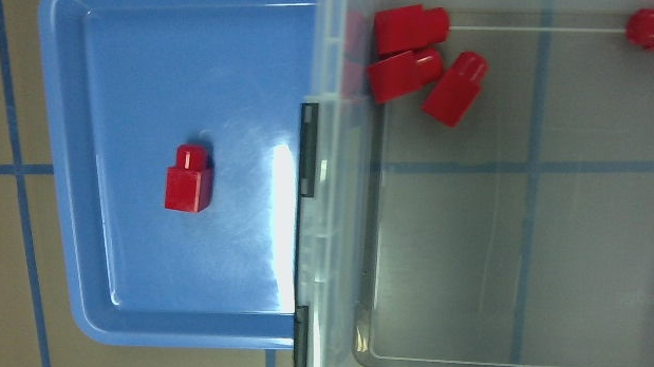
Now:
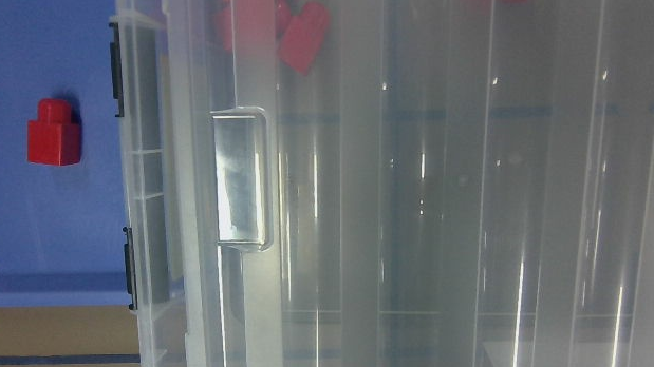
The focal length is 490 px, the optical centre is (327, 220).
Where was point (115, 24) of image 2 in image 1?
[314, 105]
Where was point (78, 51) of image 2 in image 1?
[215, 96]
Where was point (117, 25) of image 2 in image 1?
[317, 107]
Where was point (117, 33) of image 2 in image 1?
[316, 114]
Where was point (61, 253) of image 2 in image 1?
[185, 293]
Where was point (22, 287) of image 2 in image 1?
[148, 326]
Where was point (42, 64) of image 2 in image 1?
[178, 109]
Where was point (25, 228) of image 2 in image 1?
[151, 267]
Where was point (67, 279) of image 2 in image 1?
[190, 320]
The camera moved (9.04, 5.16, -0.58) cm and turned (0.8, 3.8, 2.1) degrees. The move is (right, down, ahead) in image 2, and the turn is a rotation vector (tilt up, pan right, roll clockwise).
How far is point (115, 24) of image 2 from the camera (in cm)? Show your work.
Match in image 1: (314, 105)
Lens distortion: small
Without the rotation = (314, 105) rotated by (-0.8, -3.8, -2.1) degrees = (277, 113)
Parallax in x = 277 - 115 = 162 px
Pixels from centre = 277 - 327 = -50 px
Depth = (focal length × move right - pixels from centre × move ahead) / parallax = (490 × 9.04 - (-50) × (-0.58)) / 162 = (4429.6 - 29) / 162 = 4400.6 / 162 = 27.2 cm
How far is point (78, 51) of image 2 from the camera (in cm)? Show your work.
Match in image 1: (215, 96)
Lens distortion: small
Without the rotation = (215, 96) rotated by (-0.8, -3.8, -2.1) degrees = (176, 106)
Parallax in x = 176 - 78 = 98 px
Pixels from centre = 176 - 327 = -151 px
Depth = (focal length × move right - pixels from centre × move ahead) / parallax = (490 × 9.04 - (-151) × (-0.58)) / 98 = (4429.6 - 87.58) / 98 = 4342.02 / 98 = 44.3 cm
